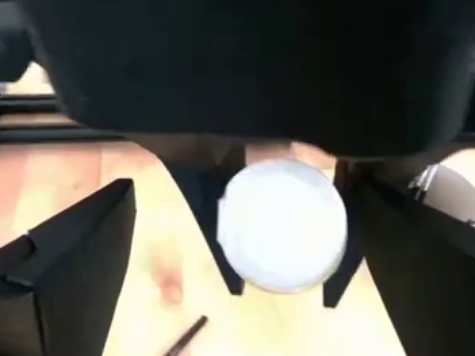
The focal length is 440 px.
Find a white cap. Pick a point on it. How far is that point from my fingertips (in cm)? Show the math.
Where the fingertips would meet: at (251, 199), depth ≈ 10.9 cm
White cap: at (282, 214), depth ≈ 9.5 cm
Ahead = object depth − fingertip depth = 9.5 − 10.9 = -1.4 cm
Right of the fingertips ≈ 0.5 cm
Down from the fingertips ≈ 0.1 cm
Distance = √(ahead² + right² + down²) = √((-1.4)² + 0.5² + 0.1²) = 1.5 cm
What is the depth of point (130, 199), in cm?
10.2
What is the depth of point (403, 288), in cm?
8.5
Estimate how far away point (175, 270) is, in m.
0.478
